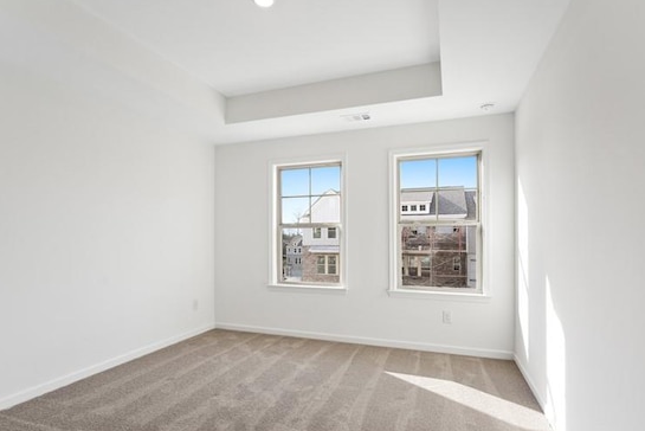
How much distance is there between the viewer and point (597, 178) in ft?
5.23

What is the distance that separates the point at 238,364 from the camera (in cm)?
324

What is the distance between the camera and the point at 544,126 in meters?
2.39

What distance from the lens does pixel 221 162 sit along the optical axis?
463 centimetres

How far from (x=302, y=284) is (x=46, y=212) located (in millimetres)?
2593

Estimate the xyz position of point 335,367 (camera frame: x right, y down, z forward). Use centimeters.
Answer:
(12, 142, 316)

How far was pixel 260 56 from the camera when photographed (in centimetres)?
296

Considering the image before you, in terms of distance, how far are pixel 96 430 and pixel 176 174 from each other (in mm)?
2665

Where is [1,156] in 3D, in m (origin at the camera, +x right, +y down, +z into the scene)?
(-2.27, -0.41, 2.45)

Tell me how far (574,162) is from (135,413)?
3129 millimetres

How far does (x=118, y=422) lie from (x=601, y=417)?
270 centimetres

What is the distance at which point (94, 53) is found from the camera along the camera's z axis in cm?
243

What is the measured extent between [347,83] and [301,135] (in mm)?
1052

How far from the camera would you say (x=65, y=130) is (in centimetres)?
287

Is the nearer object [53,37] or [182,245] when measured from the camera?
[53,37]

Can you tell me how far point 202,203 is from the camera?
445cm

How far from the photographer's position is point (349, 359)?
338cm

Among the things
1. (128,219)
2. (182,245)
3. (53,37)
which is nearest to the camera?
(53,37)

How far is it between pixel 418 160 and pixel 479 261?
127 centimetres

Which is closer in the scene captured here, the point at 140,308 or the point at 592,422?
the point at 592,422

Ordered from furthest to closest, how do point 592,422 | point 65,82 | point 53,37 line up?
point 65,82 → point 53,37 → point 592,422

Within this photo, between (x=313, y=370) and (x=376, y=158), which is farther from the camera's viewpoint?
(x=376, y=158)

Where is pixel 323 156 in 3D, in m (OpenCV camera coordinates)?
(0.01, -0.69, 4.13)
